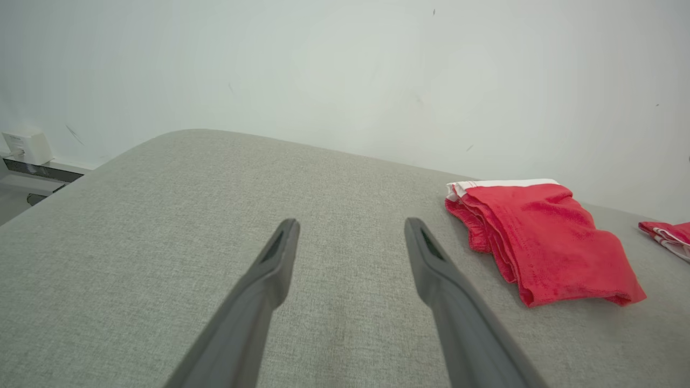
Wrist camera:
[request] Which sits in front relative to the camera, point (602, 23) or point (347, 323)? Reply in plain English.
[reply] Between point (602, 23) and point (347, 323), the one more in the foreground is point (347, 323).
[request] Tell me the distance between the camera and point (321, 244). Reply in plain English.
[reply] The camera is separated from point (321, 244) by 24.8 cm.
[request] What's the distance from my viewpoint to point (279, 238)? Reply in plain English.
[reply] The camera is separated from point (279, 238) by 9.6 cm.
